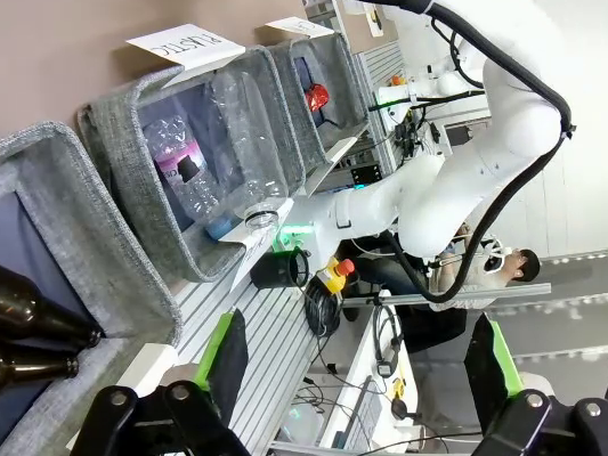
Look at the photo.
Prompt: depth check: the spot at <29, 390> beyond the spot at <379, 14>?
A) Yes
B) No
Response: B

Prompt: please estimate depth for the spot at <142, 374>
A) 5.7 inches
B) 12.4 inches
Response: B

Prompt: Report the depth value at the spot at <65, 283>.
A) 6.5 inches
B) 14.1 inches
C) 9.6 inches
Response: B

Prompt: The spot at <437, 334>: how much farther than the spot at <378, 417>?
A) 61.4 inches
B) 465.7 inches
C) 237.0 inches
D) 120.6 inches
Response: A

